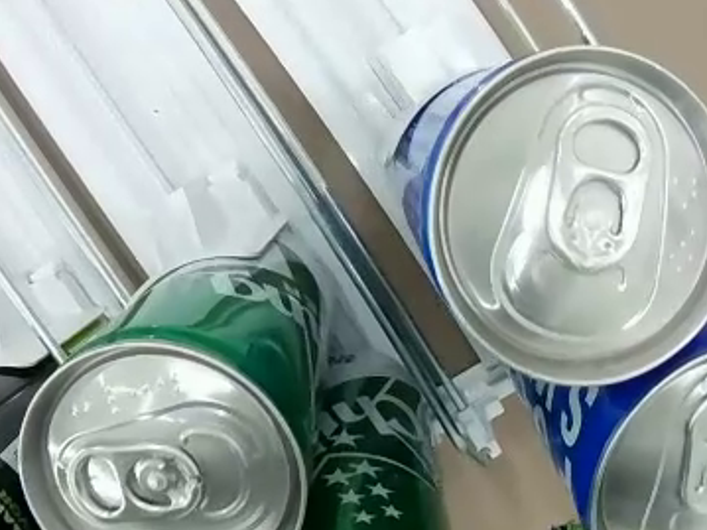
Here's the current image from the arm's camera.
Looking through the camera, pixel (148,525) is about 0.12 m away.
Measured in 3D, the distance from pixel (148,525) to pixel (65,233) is 0.15 m.
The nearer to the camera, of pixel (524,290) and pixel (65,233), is pixel (524,290).
